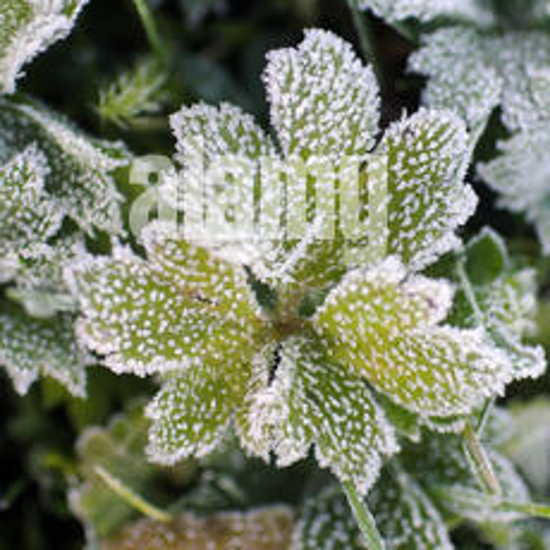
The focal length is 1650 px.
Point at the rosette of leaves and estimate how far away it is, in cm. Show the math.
Location: (297, 285)
Endpoints: (240, 438), (374, 80)
Span in pixels = √((374 - 240)² + (438 - 80)²) = 382 px
True span ≈ 5.3 cm
Distance from the camera = focal length · true span / span in pixels = 1650 · 5.3 / 382 = 22.9 cm
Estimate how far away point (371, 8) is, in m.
0.256
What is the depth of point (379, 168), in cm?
22.8
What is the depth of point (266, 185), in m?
0.226
